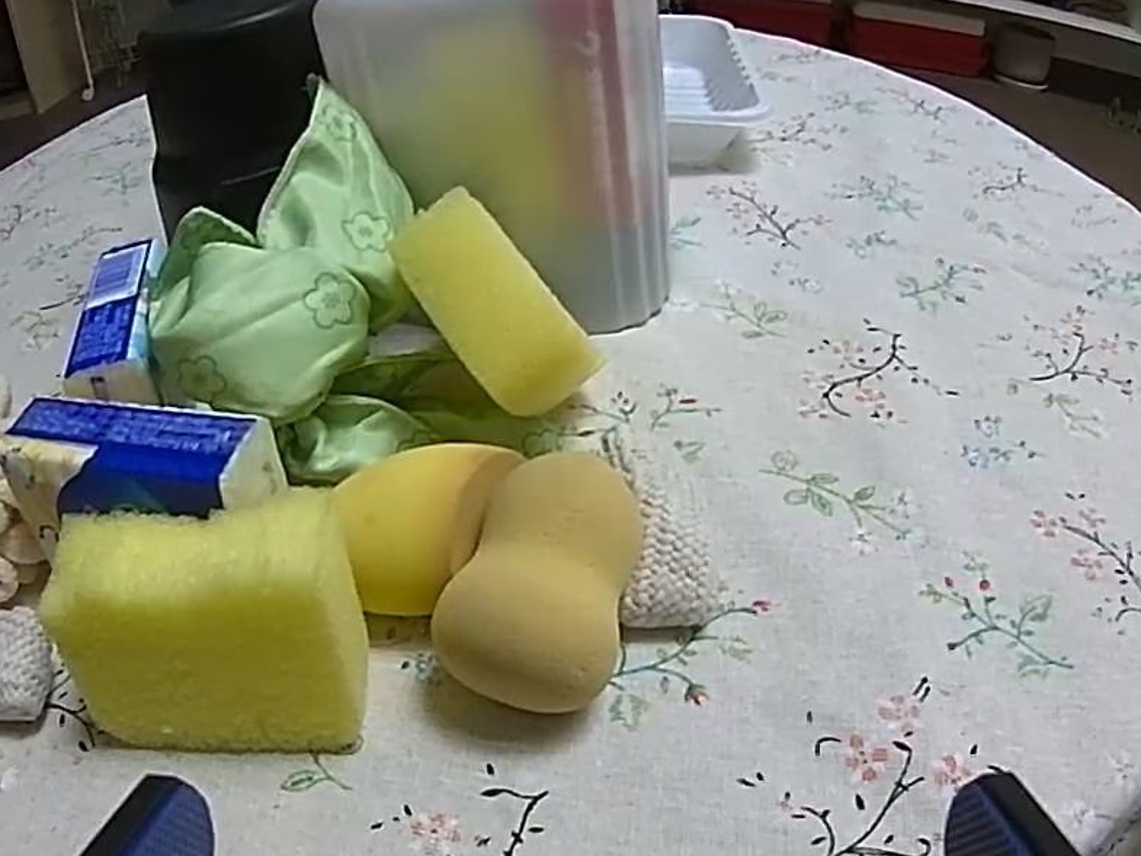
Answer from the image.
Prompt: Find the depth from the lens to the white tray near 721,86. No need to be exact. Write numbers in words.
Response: Forty-five centimetres.

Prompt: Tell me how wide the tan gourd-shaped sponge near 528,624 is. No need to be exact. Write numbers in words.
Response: Three centimetres.

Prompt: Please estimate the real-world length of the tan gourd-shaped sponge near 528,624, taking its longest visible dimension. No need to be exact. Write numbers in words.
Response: Five centimetres.

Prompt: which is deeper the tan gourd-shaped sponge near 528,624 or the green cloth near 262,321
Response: The green cloth.

